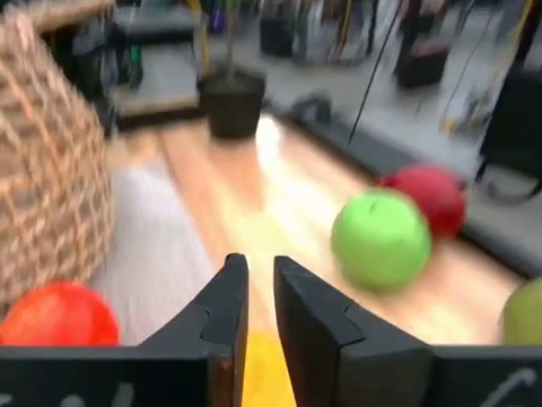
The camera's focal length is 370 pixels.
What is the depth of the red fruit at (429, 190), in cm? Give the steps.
True size ≈ 7.4 cm
Endpoints: (406, 166), (462, 223)
Apparent size = √((462 - 406)² + (223 - 166)²) = 80 px
Depth = focal length × true size / apparent size = 370 × 7.4 / 80 = 34.2 cm
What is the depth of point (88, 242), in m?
0.310
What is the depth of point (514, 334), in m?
0.246
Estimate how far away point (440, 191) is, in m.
0.336
